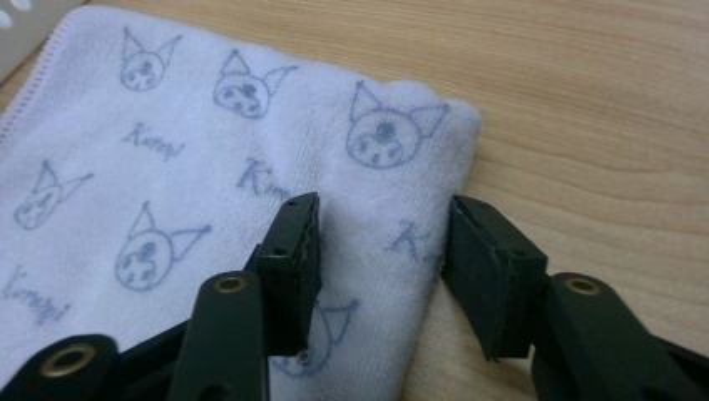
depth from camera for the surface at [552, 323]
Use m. 0.062
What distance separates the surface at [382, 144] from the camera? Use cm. 10.0
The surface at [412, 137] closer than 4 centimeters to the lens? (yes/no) No.
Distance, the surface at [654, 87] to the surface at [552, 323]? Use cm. 10.9
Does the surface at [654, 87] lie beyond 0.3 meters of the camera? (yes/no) No.
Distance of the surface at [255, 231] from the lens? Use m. 0.096
